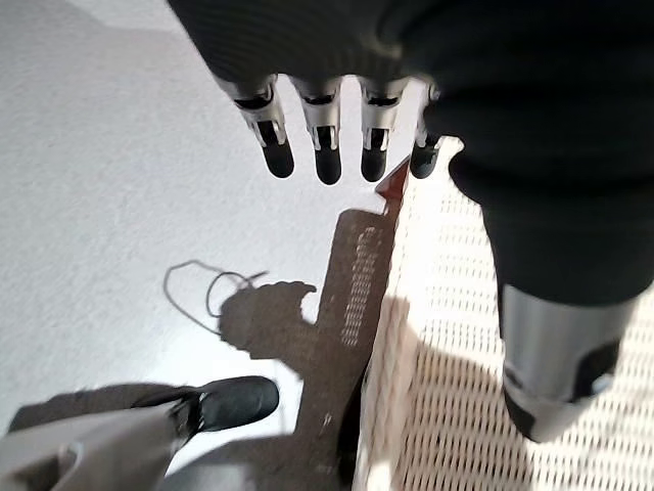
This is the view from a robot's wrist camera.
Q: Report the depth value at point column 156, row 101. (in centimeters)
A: 54.4 cm
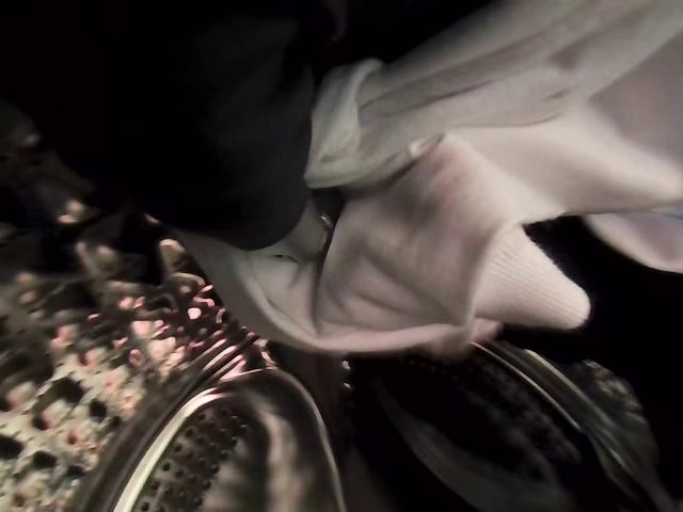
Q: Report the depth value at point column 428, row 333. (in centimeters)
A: 10.0 cm
